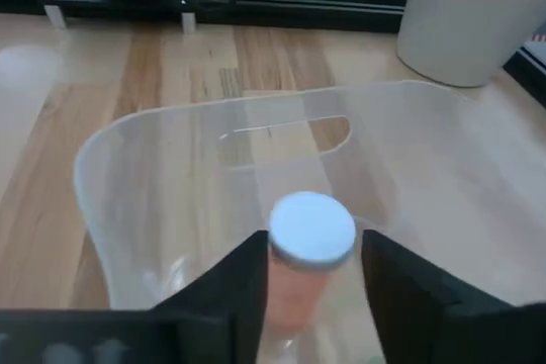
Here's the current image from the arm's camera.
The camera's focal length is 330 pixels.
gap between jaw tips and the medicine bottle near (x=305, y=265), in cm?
1.3 centimetres

